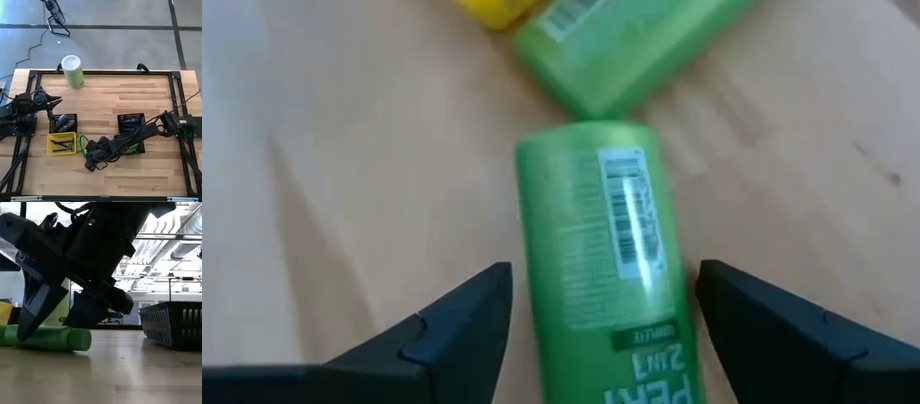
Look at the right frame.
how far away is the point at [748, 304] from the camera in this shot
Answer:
From the lens, the point at [748, 304] is about 80 millimetres away.
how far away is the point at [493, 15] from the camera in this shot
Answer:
From the lens, the point at [493, 15] is about 123 millimetres away.
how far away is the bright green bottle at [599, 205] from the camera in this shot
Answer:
From the lens, the bright green bottle at [599, 205] is about 93 millimetres away.
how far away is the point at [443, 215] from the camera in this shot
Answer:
From the lens, the point at [443, 215] is about 132 millimetres away.
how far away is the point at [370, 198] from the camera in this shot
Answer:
From the lens, the point at [370, 198] is about 140 millimetres away.
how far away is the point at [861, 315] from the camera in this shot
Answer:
From the lens, the point at [861, 315] is about 99 millimetres away.
